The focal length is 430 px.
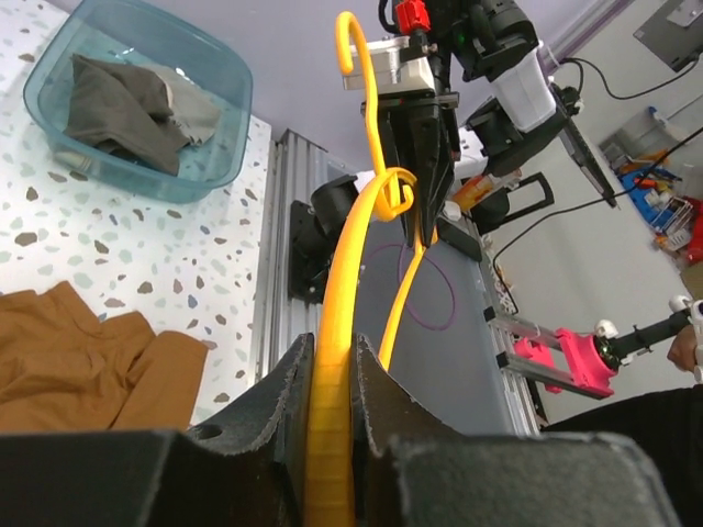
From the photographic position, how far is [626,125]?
263.6cm

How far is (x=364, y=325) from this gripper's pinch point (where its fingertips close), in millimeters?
560

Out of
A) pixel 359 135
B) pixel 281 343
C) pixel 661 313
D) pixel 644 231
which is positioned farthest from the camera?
pixel 644 231

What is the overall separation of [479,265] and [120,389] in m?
0.868

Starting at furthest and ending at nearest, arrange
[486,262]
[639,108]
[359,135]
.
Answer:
[639,108] → [486,262] → [359,135]

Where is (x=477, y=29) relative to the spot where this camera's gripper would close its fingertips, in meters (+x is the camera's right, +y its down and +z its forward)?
(0.112, -0.233, 0.223)

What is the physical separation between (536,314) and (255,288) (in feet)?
7.420

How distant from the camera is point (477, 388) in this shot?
806 mm

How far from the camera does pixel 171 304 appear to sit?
1.706 feet

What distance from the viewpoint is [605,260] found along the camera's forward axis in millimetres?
2338

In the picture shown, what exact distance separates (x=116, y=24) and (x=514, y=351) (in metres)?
0.972

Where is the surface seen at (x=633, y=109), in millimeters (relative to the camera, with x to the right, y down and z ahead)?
(1693, -973, 2609)

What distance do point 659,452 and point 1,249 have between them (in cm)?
121.6

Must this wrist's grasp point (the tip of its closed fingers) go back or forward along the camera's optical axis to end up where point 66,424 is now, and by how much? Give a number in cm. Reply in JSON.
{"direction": "forward", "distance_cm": 22.6}

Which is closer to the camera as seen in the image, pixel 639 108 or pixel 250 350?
pixel 250 350

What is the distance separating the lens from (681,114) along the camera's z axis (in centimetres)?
243.3

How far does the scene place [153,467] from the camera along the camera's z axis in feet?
0.105

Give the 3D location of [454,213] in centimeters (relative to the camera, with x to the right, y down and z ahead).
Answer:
(24.5, -13.7, 109.8)

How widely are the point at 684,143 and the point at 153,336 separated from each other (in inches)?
112.85

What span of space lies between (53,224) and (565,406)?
2.344 metres

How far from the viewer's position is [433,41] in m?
0.359

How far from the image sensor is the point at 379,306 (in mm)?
754

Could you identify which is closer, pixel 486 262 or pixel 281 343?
pixel 281 343

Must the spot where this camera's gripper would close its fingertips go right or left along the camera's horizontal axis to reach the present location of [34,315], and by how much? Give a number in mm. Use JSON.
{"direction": "left", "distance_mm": 304}

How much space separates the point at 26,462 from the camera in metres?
0.032

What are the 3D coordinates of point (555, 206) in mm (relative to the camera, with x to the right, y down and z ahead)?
(1232, -376, 2669)

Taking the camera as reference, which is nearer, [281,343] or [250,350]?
[250,350]
